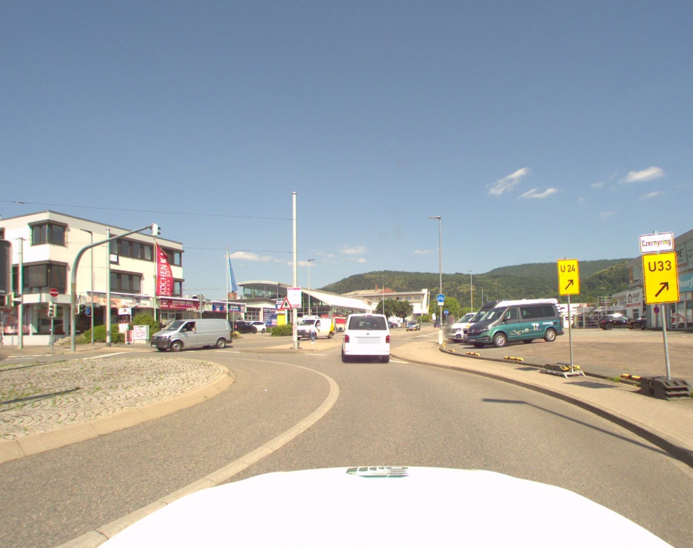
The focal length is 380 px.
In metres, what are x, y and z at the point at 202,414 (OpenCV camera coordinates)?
(-2.27, 2.21, 5.95)

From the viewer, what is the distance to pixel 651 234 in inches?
262

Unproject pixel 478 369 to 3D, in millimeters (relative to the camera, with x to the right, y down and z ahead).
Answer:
(4145, 2927, 11359)

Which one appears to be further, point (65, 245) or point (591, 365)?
point (65, 245)

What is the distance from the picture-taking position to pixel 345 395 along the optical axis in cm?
767

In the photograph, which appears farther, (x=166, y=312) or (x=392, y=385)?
(x=166, y=312)

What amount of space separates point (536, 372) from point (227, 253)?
29.3m

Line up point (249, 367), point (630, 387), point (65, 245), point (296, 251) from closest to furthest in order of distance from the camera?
point (630, 387), point (249, 367), point (296, 251), point (65, 245)

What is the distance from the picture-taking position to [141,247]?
43.0 meters

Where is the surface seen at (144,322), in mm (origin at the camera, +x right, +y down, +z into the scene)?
(-15851, 3919, 30927)

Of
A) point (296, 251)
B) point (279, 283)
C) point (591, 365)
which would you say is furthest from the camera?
point (279, 283)

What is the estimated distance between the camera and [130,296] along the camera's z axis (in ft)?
125

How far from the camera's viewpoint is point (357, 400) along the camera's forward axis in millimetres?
7103

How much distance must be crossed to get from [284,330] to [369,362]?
88.9 ft

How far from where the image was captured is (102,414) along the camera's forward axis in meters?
5.52

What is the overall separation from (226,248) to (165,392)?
28.6 meters

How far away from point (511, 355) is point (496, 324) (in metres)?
3.60

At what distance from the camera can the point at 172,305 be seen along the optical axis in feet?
139

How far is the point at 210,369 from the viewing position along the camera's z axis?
10522 millimetres

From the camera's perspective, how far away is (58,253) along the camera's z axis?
116 ft

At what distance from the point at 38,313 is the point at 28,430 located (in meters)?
39.6

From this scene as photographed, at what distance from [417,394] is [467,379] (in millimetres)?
2818

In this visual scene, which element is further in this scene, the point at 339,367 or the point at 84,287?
the point at 84,287
